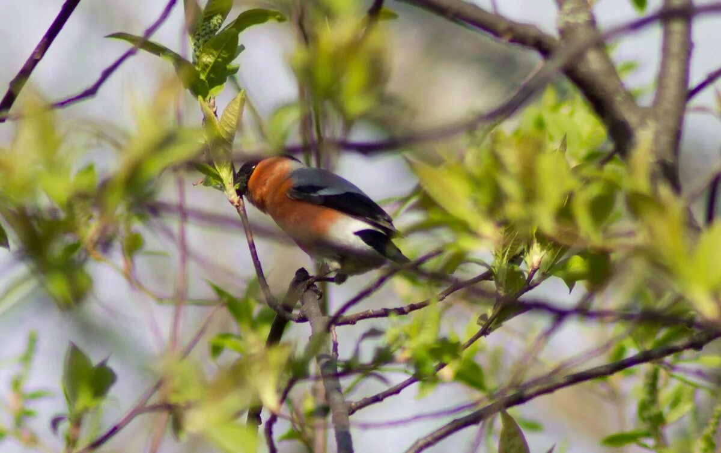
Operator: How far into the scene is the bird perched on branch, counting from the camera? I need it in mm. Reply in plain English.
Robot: The range from the camera to the bird perched on branch is 878 millimetres.
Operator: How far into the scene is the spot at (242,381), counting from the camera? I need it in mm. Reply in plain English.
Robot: The range from the camera to the spot at (242,381) is 419 millimetres.
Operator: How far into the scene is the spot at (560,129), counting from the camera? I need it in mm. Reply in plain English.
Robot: The range from the camera to the spot at (560,129) is 608 millimetres.
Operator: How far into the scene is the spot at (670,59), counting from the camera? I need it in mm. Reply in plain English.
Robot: The range from the camera to the spot at (670,59) is 575 millimetres.
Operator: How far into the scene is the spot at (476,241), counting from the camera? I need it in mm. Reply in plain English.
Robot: The range from the camera to the spot at (476,241) is 419 millimetres.
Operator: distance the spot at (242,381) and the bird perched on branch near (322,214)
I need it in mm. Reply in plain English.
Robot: As the crow flies, the spot at (242,381) to the bird perched on branch near (322,214) is 463 millimetres.
